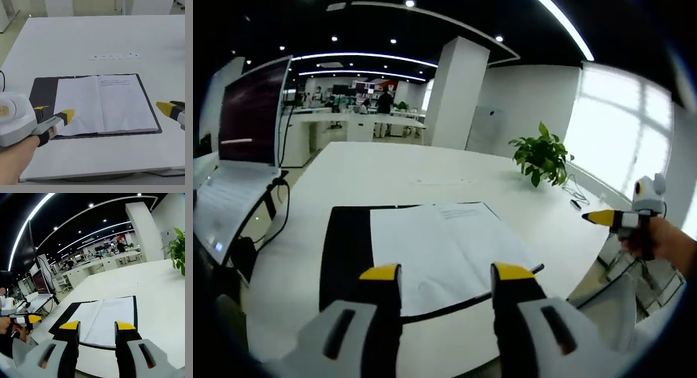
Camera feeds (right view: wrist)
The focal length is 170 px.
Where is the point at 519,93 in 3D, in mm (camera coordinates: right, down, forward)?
(1483, -1946, 2743)

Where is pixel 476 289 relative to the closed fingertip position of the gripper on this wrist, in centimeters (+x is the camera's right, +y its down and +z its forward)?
(5.0, 12.7, 14.5)

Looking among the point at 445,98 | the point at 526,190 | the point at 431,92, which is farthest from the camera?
the point at 431,92

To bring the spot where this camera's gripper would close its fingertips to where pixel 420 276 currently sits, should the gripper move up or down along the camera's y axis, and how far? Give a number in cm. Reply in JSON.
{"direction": "down", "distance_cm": 10.3}

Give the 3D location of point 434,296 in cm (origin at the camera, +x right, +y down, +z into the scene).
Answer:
(-2.1, 18.4, 23.8)

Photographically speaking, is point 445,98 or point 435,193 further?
point 445,98

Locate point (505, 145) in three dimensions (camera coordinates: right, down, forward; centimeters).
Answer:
(119.1, -86.7, 315.7)

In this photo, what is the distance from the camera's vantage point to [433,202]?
519 millimetres

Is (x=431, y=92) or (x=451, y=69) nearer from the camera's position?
(x=451, y=69)

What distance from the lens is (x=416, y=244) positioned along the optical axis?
1.131 feet

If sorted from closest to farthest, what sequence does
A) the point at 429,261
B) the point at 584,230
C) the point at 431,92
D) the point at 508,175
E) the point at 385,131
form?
the point at 429,261
the point at 584,230
the point at 508,175
the point at 431,92
the point at 385,131

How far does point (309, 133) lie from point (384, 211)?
10.336 ft

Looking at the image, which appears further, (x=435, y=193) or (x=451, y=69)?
(x=451, y=69)

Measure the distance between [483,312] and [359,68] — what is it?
7532 mm

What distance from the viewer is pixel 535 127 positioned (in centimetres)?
250.3

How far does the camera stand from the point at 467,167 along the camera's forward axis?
0.940 metres

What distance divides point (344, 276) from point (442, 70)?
3.304 meters

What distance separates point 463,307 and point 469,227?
22.2 centimetres

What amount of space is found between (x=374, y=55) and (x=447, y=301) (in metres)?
5.577

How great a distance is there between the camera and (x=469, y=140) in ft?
13.437

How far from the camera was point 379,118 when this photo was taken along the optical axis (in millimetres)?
2415

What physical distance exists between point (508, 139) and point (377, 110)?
343.6 centimetres

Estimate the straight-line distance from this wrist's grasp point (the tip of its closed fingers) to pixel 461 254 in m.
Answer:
0.239

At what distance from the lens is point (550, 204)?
0.733m

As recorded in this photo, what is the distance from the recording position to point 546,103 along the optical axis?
224.0 cm

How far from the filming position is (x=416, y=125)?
2.441m

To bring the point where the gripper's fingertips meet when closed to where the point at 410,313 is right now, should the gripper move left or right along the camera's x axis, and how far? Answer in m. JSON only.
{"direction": "left", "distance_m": 0.061}
